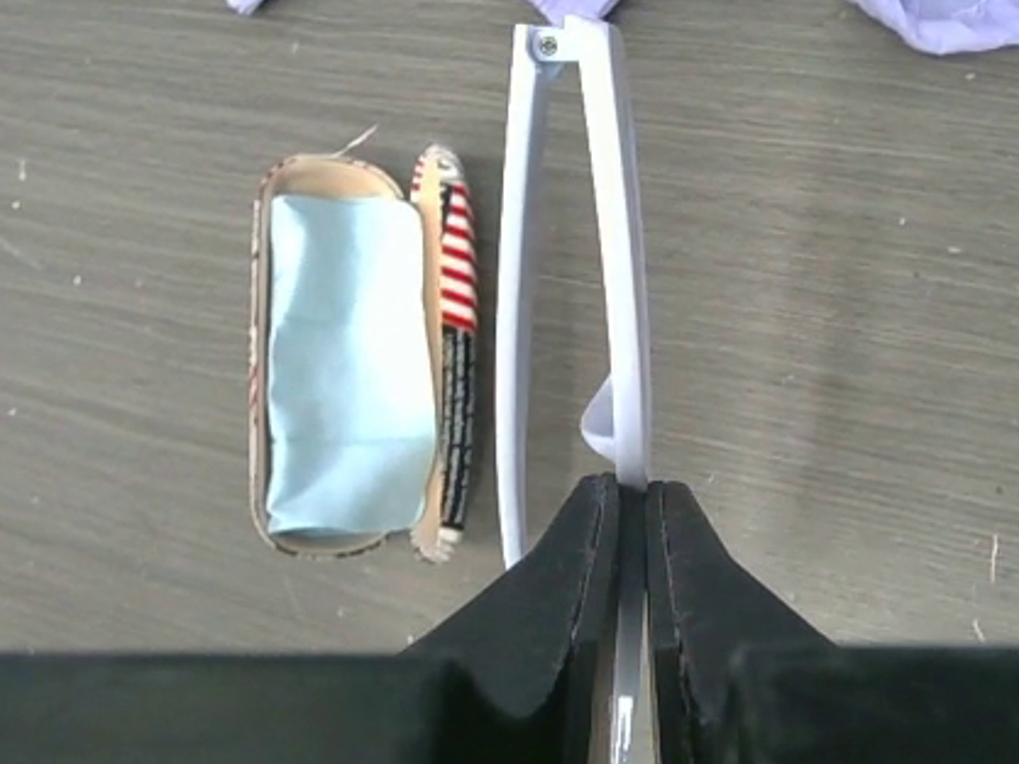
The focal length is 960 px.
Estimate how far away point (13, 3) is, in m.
0.475
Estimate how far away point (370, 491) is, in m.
0.375
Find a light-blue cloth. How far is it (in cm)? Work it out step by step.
Location: (353, 406)
Edges: (351, 201), (351, 535)
Size in pixels = 535 - 201 = 334 px
Actual size ≈ 13.6 cm
Distance = focal length * actual size / size in pixels = 960 * 13.6 / 334 = 39.1 cm
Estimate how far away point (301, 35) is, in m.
0.427
